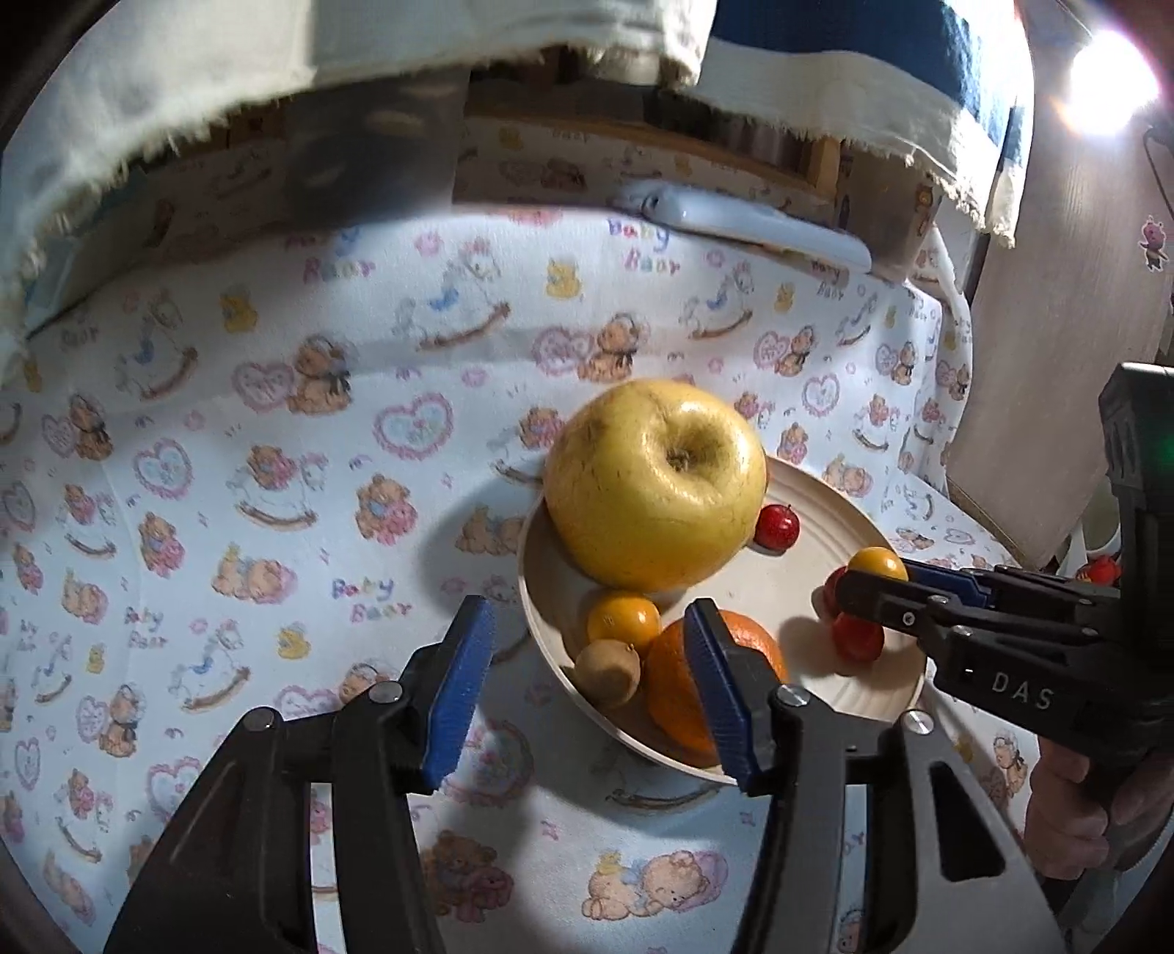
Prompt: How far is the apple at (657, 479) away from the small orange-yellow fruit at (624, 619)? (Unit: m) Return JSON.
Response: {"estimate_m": 0.051}

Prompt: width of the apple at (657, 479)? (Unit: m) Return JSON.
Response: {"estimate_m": 0.086}

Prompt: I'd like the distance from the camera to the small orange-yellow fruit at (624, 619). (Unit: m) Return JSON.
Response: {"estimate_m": 0.156}

